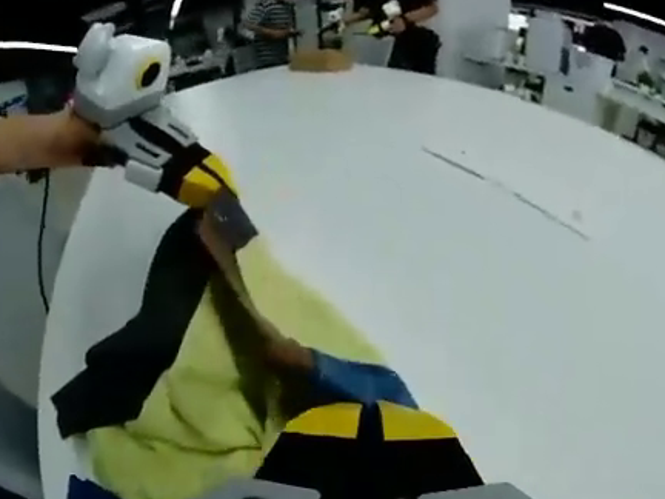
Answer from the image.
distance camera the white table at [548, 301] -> Around 23 centimeters.
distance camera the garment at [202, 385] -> Around 18 centimeters.
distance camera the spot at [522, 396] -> Around 17 centimeters.
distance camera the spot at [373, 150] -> Around 49 centimeters.
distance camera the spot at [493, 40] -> Around 200 centimeters.
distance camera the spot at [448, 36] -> Around 221 centimeters.
